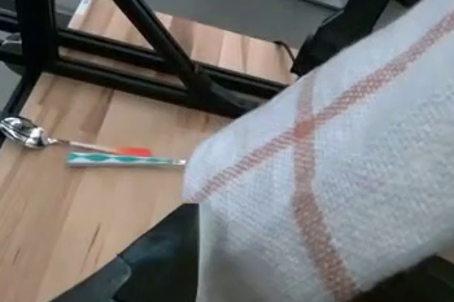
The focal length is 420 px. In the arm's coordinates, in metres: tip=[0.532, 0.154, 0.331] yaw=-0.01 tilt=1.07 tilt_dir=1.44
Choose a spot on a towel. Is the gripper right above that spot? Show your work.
Towel: pixel (388, 144)
Going straight down, the gripper lands at: (256, 223)
Offset right in the image ≈ 0.014 m
Offset up in the image ≈ -0.004 m
Image right, in the arm's axes = (cos(yaw), sin(yaw)) = (cos(-0.01), sin(-0.01)) = (1.000, -0.010)
Image up, in the arm's axes = (-sin(yaw), cos(yaw)) = (0.010, 1.000)
Move = offset right × image right + offset up × image up = 0.014 × (1.000, -0.010) + (-0.004) × (0.010, 1.000) = (0.014, -0.004) m
New position = tip + move = (0.532, 0.154) + (0.014, -0.004) = (0.546, 0.150) m
Distance to move = √(0.014² + (-0.004)²) = 0.015 m
Lined up (within 0.02 m)? 0.015 < 0.02, so yes
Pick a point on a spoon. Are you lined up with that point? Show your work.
Spoon: pixel (25, 134)
Going straight down, the gripper lands at: (256, 223)
Offset right in the image ≈ -0.169 m
Offset up in the image ≈ 0.264 m
Image right, in the arm's axes = (cos(yaw), sin(yaw)) = (cos(-0.01), sin(-0.01)) = (1.000, -0.010)
Image up, in the arm's axes = (-sin(yaw), cos(yaw)) = (0.010, 1.000)
Move = offset right × image right + offset up × image up = -0.169 × (1.000, -0.010) + 0.264 × (0.010, 1.000) = (-0.166, 0.266) m
New position = tip + move = (0.532, 0.154) + (-0.166, 0.266) = (0.366, 0.420) m
Distance to move = √((-0.166)² + 0.266²) = 0.314 m
Lined up (within 0.02 m)? 0.314 ≥ 0.02, so no
